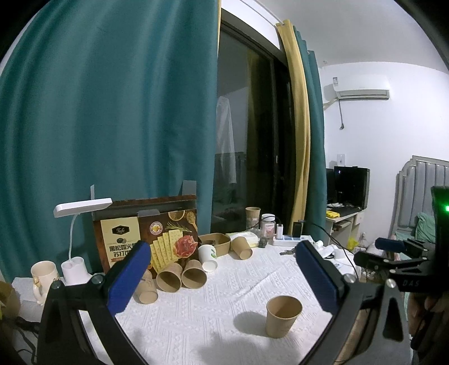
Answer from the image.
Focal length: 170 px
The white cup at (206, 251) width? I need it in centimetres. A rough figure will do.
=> About 6 cm.
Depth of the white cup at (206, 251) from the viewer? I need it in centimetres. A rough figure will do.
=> About 58 cm.
